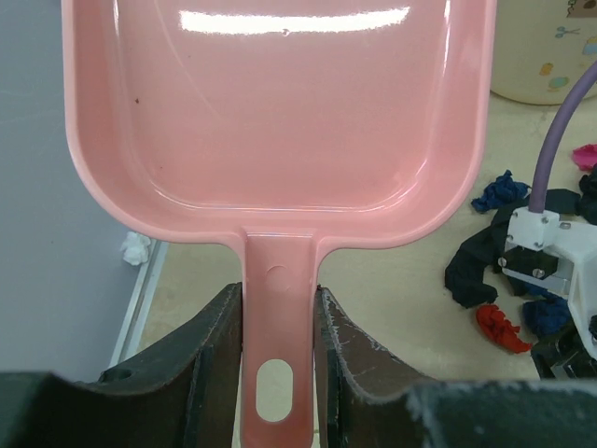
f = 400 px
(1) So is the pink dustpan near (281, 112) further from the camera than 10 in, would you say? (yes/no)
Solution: no
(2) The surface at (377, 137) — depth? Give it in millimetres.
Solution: ~158 mm
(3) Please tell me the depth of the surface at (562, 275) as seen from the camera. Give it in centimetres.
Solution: ~20.3 cm
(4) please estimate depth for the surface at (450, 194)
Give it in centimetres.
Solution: ~14.0 cm
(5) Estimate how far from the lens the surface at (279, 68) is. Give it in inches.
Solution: ~6.0 in
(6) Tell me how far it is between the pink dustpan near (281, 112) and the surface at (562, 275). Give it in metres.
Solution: ~0.166 m
